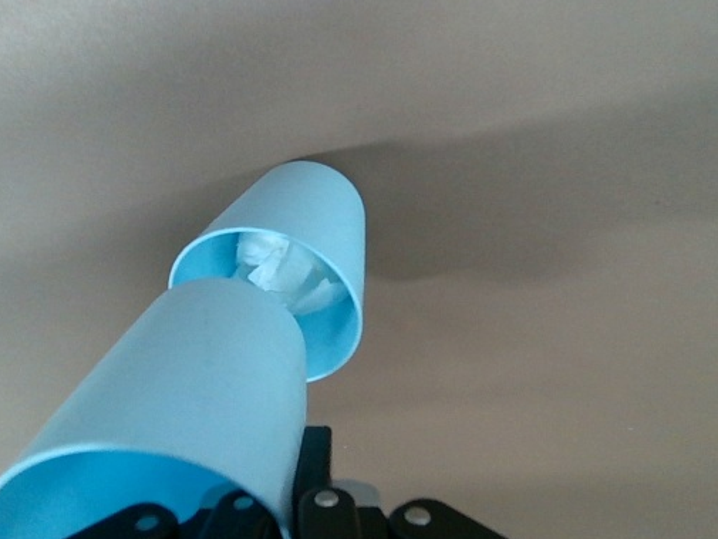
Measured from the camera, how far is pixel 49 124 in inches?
10.25

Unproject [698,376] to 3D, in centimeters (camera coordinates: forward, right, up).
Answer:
(29.7, 17.9, -5.6)

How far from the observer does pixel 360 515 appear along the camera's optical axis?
0.118 meters

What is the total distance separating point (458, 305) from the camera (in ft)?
0.956

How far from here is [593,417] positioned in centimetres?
32.5

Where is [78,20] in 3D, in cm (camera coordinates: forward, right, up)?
(23.0, -12.2, 10.9)

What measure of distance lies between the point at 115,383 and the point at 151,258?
7.28 inches

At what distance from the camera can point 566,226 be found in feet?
0.844

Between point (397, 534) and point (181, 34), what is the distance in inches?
8.27

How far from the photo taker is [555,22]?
20.8 centimetres

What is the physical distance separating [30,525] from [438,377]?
228 millimetres

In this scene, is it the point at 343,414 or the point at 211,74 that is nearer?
the point at 211,74

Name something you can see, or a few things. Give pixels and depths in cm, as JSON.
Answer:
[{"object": "held cup", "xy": [184, 423], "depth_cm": 11.6}, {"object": "standing cup", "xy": [320, 229], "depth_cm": 19.8}]

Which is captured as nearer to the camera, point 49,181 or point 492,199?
point 492,199

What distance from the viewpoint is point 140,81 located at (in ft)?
0.795

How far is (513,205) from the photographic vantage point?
0.835 feet

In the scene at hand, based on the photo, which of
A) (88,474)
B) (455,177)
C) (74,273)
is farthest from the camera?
(74,273)

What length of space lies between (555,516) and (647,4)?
1.064 ft
